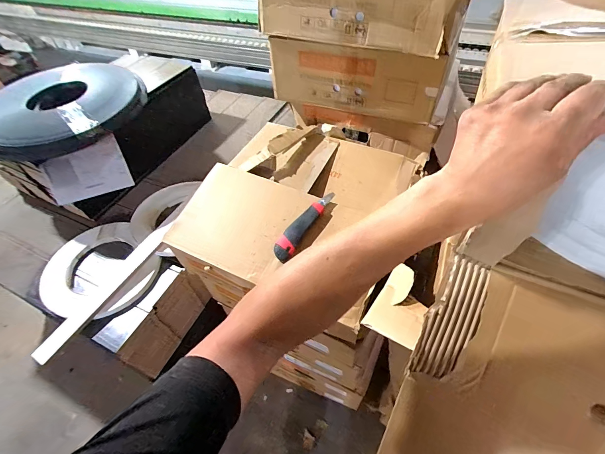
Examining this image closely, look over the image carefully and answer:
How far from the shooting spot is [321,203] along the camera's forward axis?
64.4 cm

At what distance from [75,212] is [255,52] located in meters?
1.858

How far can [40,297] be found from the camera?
0.911 meters

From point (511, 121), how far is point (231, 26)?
2172 mm

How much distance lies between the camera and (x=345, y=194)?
768 mm

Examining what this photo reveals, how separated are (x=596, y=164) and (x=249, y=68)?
253.9 centimetres

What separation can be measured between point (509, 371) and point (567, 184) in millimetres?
218

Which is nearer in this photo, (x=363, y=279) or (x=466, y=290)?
(x=363, y=279)

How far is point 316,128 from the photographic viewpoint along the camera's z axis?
0.843 metres

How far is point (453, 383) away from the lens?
0.372 m

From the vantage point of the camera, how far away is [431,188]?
0.925ft

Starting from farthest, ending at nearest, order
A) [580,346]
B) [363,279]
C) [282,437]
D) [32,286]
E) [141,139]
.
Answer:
1. [282,437]
2. [141,139]
3. [32,286]
4. [580,346]
5. [363,279]

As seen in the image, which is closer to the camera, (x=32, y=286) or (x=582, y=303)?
(x=582, y=303)

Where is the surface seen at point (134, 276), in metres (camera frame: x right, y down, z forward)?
(-0.469, 0.138, 0.860)

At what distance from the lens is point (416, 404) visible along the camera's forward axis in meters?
0.400

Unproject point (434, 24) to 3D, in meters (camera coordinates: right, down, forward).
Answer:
(0.269, -0.412, 0.626)

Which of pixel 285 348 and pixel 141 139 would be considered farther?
pixel 141 139

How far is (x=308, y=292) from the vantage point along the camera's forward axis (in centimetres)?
30.0

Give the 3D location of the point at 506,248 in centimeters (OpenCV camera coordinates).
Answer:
(22.6, 2.4, 34.0)

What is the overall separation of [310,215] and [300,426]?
48.46 inches

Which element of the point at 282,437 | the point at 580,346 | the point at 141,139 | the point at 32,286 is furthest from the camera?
the point at 282,437

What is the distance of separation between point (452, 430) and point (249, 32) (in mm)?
2311

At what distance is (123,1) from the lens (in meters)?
2.067
